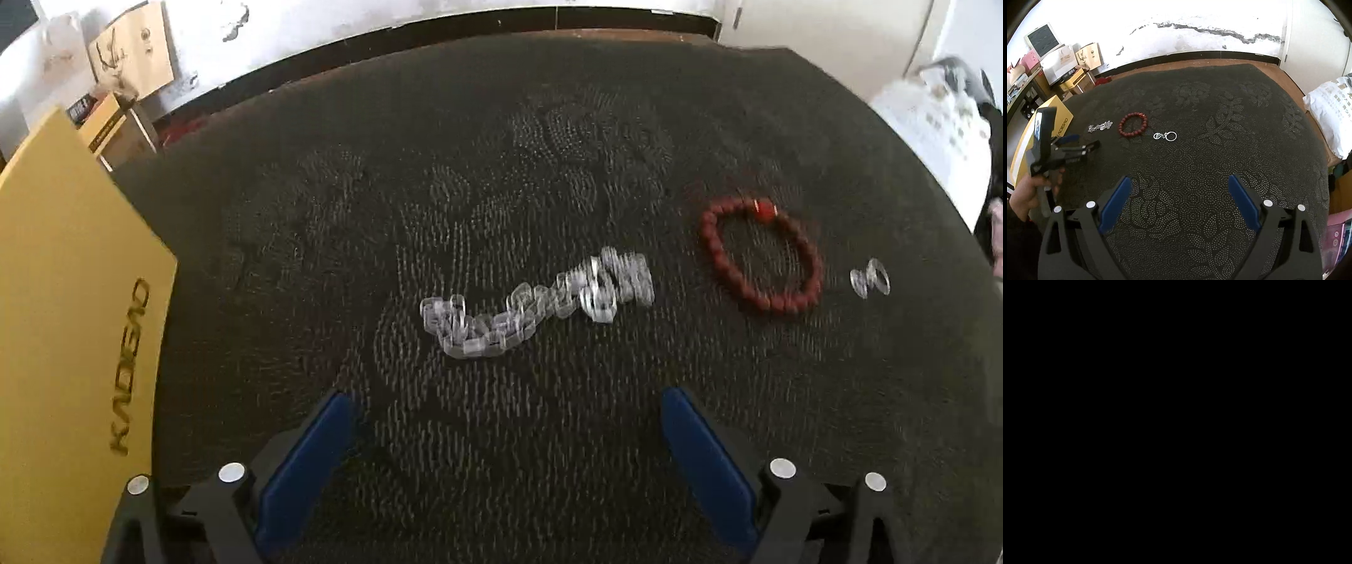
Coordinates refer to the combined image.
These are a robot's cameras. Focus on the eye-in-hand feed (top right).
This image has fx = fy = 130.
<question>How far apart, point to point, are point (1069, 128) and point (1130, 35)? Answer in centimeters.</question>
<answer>136.5 centimeters</answer>
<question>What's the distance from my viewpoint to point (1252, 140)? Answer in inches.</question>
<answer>7.9 inches</answer>
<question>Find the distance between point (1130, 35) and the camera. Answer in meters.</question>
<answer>1.035 meters</answer>
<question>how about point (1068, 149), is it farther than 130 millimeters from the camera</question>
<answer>yep</answer>
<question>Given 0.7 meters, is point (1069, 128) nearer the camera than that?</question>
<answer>yep</answer>
